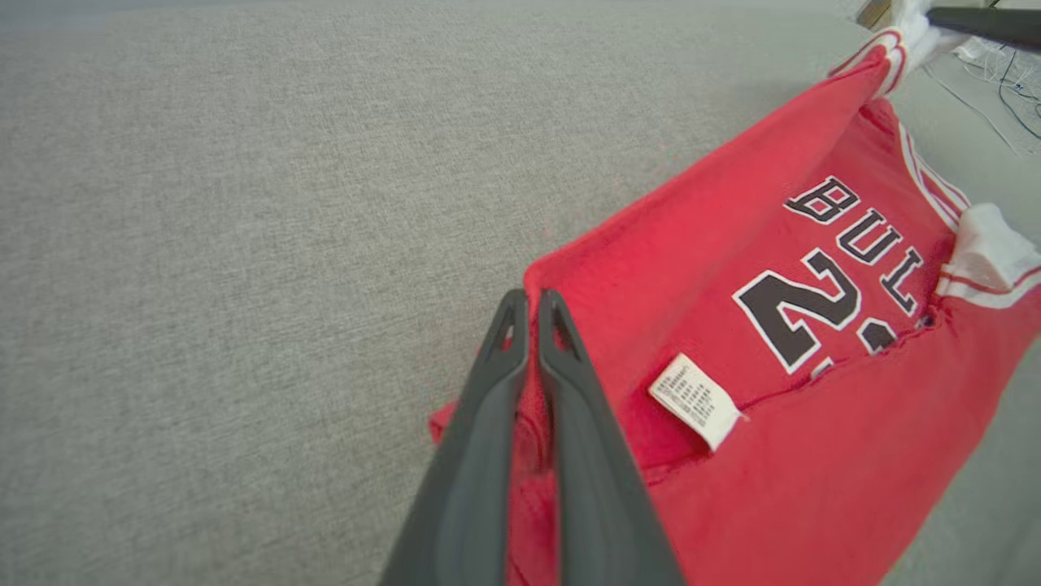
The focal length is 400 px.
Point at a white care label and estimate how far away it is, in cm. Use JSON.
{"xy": [688, 393], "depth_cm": 15.3}
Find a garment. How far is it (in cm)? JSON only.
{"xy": [807, 267], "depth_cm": 21.0}
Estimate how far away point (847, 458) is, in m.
0.159
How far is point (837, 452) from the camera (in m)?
0.159
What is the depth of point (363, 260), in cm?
15.9
